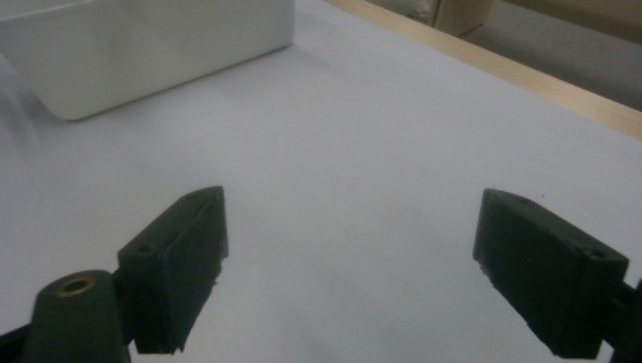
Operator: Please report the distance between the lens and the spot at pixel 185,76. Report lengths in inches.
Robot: 13.1
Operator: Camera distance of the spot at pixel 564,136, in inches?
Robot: 11.0
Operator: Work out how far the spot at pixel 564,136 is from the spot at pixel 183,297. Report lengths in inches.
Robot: 12.7
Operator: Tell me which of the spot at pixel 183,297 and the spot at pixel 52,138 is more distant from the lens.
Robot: spot at pixel 52,138
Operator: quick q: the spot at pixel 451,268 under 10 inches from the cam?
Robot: Yes.
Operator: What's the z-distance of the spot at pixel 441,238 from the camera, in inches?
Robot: 8.6
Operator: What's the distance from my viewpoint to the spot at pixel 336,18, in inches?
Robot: 17.4
